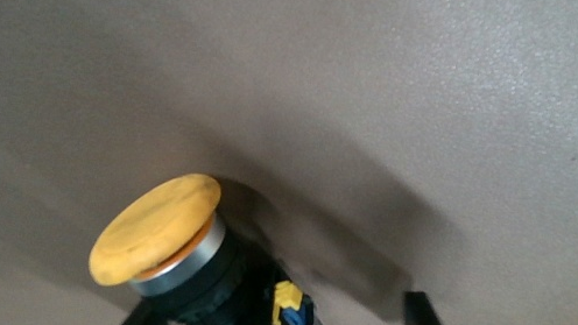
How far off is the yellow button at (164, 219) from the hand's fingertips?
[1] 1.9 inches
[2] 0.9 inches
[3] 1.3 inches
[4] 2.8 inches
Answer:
4
